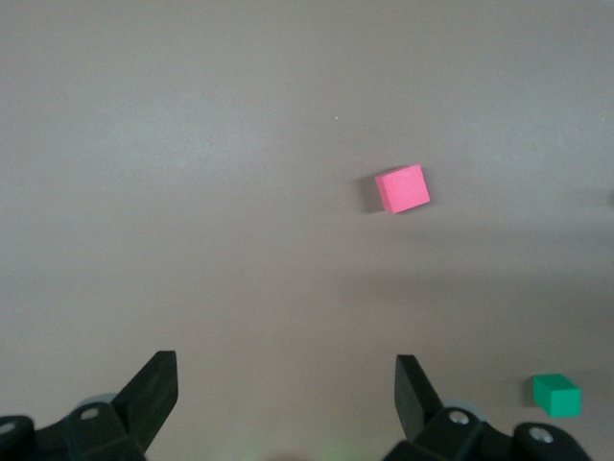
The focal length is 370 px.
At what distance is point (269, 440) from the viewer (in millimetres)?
687

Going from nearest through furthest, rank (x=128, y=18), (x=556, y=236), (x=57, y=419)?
(x=128, y=18) → (x=556, y=236) → (x=57, y=419)

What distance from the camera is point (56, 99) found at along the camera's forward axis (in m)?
0.594

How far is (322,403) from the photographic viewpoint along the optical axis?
2.217ft

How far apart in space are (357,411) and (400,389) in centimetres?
59.4

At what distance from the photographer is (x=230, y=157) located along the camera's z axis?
1.996 ft

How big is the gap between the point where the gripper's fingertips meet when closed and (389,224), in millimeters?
490

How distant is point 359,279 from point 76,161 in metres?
0.512

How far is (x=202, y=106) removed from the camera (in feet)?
1.955

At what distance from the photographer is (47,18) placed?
575mm

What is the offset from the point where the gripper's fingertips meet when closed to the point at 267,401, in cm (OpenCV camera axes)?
(-6.8, 24.3, 51.0)

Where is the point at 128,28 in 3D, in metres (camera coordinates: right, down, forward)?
(-0.285, -0.323, 0.578)

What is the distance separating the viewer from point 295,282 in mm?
641

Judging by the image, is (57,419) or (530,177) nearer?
(530,177)

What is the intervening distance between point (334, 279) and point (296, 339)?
0.415 feet

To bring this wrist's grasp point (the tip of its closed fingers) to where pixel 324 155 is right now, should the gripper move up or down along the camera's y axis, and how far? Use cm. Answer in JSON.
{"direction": "up", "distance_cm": 19.2}

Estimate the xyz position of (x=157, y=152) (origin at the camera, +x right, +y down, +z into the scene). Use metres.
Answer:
(-0.249, -0.135, 0.607)

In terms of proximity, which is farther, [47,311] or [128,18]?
[47,311]

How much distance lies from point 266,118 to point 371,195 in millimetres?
213

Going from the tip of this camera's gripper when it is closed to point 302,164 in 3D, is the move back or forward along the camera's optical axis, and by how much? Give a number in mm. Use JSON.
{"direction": "forward", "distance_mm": 446}

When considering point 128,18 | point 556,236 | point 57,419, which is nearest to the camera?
point 128,18

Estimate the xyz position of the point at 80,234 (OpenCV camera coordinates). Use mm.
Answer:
(-391, 1, 627)

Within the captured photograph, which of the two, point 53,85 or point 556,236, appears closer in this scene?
point 53,85

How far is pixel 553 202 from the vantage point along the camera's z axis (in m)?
0.621

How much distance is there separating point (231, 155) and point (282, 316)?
0.943 feet

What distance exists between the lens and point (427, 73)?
1.931 ft

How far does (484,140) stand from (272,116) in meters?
0.348
